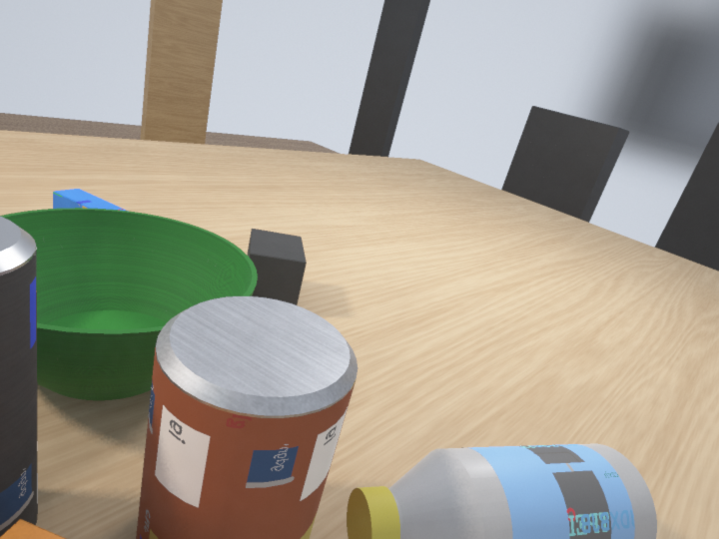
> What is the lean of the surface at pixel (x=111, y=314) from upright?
about 88 degrees
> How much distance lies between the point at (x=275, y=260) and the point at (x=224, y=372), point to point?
about 25.0 cm
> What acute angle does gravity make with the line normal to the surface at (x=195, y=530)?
about 90 degrees
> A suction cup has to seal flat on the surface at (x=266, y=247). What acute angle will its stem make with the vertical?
about 0 degrees
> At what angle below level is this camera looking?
about 22 degrees
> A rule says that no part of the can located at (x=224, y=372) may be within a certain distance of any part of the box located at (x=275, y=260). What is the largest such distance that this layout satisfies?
about 18.0 cm
